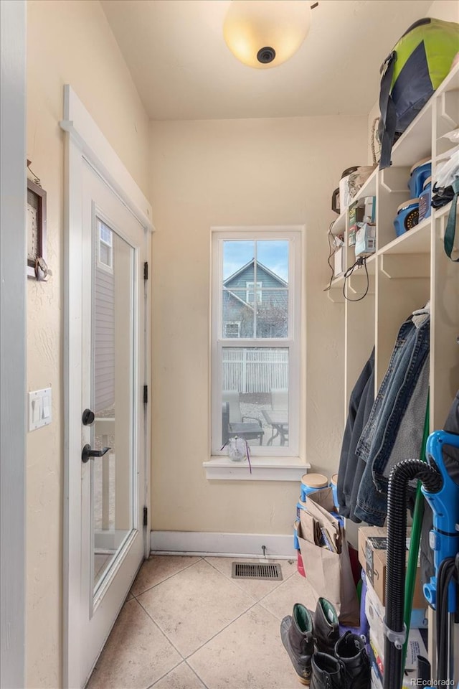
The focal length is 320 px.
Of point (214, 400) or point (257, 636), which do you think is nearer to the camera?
point (257, 636)

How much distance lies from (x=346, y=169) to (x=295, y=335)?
1.05 metres

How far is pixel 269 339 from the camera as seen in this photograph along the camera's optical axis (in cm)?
221

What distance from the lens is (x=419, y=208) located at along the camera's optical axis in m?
1.11

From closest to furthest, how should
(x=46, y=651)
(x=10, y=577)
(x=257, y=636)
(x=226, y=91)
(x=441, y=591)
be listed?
(x=10, y=577) < (x=441, y=591) < (x=46, y=651) < (x=257, y=636) < (x=226, y=91)

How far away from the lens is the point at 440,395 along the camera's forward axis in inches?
37.1

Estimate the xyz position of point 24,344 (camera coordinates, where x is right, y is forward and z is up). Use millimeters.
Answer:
(-319, 495, 1)

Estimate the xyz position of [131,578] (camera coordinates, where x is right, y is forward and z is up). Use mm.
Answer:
(-561, 1826, -1343)

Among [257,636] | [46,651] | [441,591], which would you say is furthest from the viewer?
[257,636]

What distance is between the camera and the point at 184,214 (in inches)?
85.4

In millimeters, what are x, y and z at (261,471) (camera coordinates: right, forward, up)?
(212, 2115, -846)

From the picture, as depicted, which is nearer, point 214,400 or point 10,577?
point 10,577

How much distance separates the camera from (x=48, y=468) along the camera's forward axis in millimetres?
1054

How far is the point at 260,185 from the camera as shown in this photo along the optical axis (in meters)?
2.13

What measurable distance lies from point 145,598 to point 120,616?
0.15 metres

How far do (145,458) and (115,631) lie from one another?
84 centimetres

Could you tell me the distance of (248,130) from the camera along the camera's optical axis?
6.98 ft

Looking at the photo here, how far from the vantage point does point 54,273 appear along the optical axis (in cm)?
109

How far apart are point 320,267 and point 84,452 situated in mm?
1737

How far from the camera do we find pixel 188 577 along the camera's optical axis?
190 centimetres

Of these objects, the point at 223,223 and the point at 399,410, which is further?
the point at 223,223

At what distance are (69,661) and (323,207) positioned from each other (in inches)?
100

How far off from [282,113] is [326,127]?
1.00 feet
